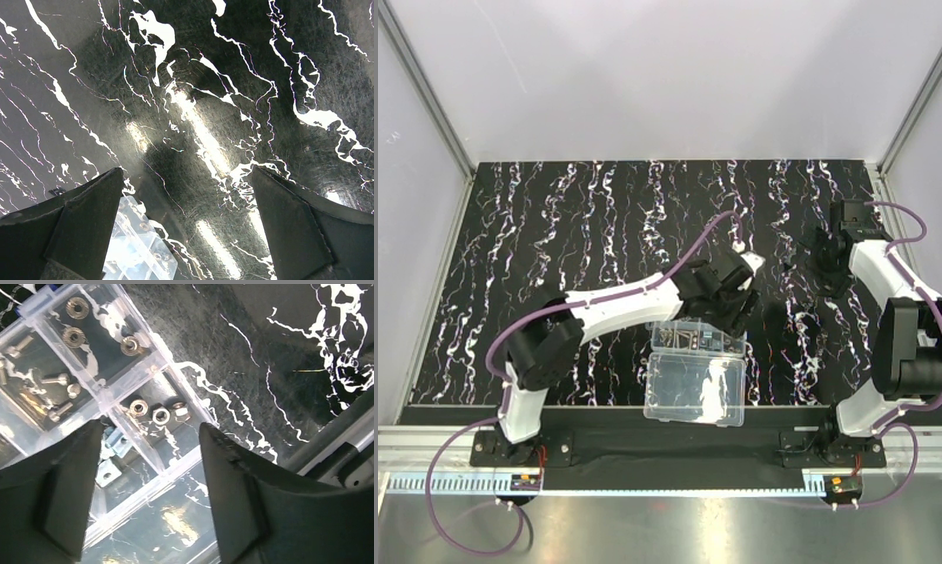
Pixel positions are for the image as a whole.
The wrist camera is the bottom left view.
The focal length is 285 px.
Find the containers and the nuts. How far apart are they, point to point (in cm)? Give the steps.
Containers: at (102, 371), depth: about 20.0 cm
Nuts: at (74, 307), depth: about 18.3 cm
Gap in the image plane: about 4.2 cm
Depth gap = 20.0 - 18.3 = 1.7 cm
Total distance = sqrt(gap in the image plane^2 + depth gap^2) = sqrt(4.2^2 + 1.7^2) = 4.5 cm
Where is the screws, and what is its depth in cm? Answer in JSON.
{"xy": [63, 409], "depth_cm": 19.9}
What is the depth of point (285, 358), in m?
0.229
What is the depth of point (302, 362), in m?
0.234
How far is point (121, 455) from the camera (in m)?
0.215
